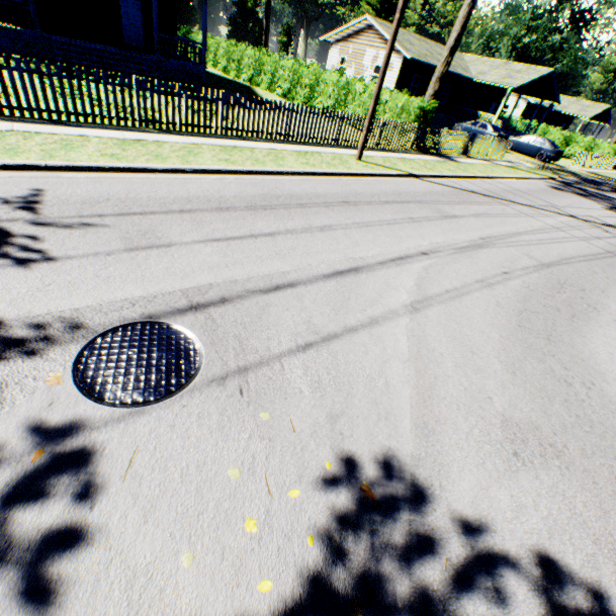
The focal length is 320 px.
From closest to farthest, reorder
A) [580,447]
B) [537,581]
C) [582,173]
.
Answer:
1. [537,581]
2. [580,447]
3. [582,173]

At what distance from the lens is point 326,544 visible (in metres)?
2.28

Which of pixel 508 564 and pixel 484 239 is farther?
pixel 484 239

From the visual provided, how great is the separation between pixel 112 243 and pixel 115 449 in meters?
3.29

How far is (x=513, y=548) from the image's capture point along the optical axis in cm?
252

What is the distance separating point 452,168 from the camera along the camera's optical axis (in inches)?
598

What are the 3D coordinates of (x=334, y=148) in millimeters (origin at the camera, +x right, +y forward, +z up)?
(1063, 13092, 6417)

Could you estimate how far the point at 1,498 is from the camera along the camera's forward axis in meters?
2.11

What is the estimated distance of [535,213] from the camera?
38.9 feet

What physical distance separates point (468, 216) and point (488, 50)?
83628mm

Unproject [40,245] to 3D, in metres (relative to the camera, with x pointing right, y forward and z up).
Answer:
(-3.55, 4.31, 0.83)

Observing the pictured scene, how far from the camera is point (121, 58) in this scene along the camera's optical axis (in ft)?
52.6

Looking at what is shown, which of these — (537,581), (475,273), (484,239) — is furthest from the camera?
(484,239)

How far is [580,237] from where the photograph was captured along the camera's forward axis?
34.7ft

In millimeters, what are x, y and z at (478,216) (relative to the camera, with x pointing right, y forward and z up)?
(5232, 9937, 2777)

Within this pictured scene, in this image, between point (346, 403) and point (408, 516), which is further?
point (346, 403)

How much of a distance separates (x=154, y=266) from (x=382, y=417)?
11.6 feet

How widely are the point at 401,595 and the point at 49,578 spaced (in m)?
2.17

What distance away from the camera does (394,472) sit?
111 inches

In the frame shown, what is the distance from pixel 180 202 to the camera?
20.6 feet

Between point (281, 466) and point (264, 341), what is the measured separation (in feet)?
4.83

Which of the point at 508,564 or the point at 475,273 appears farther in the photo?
the point at 475,273

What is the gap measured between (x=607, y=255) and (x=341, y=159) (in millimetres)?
8812
